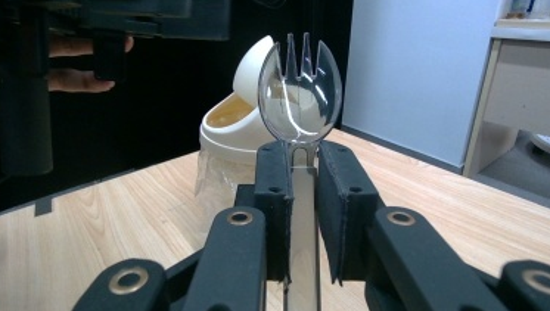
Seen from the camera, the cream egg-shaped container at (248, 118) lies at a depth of 297 millimetres.
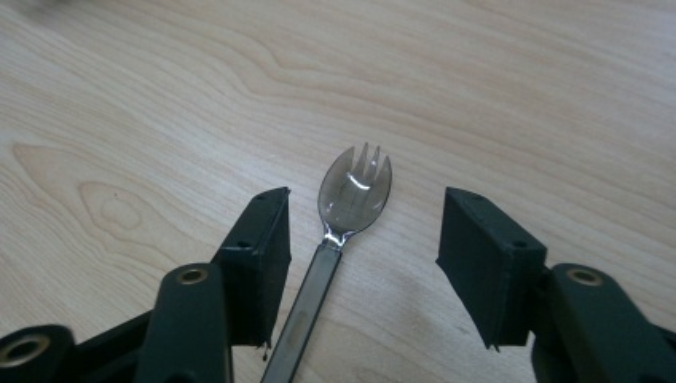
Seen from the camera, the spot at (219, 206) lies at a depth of 172 millimetres.
